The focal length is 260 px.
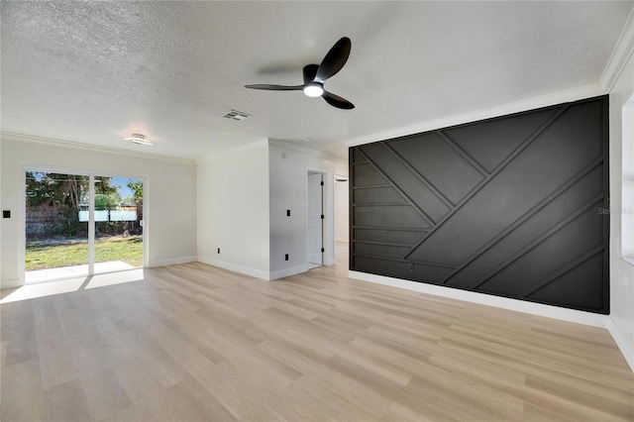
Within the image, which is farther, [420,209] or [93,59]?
[420,209]

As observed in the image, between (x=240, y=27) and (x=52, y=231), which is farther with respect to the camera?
(x=52, y=231)

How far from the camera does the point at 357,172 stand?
4805 millimetres

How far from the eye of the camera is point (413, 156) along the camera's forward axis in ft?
13.3

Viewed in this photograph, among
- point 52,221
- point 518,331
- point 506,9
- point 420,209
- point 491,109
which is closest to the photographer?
point 506,9

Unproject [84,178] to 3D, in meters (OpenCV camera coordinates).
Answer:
(-4.57, -0.63, 5.06)

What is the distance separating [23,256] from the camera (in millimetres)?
4402

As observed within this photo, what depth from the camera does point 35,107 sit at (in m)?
3.14

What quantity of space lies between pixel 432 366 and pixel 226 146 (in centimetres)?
483

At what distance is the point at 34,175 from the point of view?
4.56 m

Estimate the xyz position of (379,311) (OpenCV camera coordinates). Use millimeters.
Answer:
(781, 1248, 3193)

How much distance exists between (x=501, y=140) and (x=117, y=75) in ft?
14.2

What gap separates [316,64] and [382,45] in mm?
573

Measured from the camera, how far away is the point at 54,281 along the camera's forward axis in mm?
4621

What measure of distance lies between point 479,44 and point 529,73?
34.9 inches

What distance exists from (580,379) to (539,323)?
1.05 metres

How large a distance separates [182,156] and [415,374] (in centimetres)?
617

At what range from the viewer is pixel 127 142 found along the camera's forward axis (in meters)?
4.81

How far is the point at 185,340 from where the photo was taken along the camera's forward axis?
251 centimetres

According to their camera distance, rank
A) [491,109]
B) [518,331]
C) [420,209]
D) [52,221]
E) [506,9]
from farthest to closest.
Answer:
[52,221], [420,209], [491,109], [518,331], [506,9]

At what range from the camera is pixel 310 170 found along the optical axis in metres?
5.62

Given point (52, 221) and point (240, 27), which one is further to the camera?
point (52, 221)

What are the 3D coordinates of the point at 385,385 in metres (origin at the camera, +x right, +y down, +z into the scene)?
(0.49, 1.25, 1.84)
